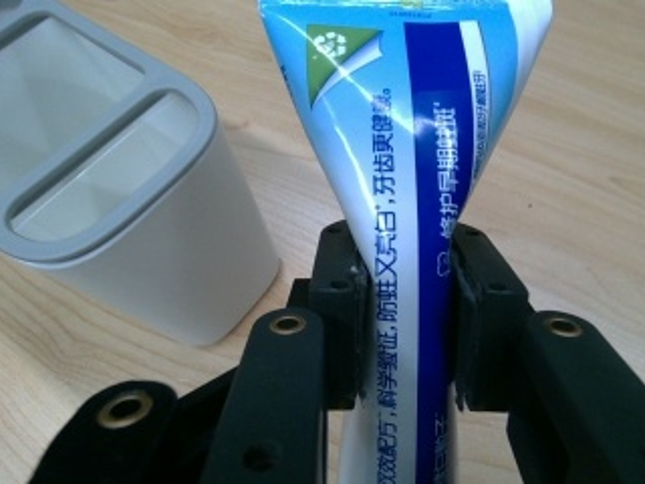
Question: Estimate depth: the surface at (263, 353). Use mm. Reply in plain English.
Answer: Looks like 65 millimetres.

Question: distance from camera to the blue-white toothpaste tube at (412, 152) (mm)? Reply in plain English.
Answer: I'd estimate 75 millimetres.

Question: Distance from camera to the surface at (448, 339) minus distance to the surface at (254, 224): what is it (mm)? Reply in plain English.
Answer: I'd say -114 millimetres.

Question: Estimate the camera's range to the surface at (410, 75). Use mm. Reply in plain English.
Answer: That's 74 millimetres.

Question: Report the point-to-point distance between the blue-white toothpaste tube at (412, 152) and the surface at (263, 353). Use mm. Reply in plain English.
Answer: approx 41 millimetres

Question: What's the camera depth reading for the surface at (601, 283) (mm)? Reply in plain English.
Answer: Approximately 212 millimetres.

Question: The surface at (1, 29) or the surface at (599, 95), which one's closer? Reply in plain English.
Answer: The surface at (1, 29) is closer to the camera.

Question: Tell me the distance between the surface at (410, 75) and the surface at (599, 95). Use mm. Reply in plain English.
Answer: Straight line: 262 millimetres.

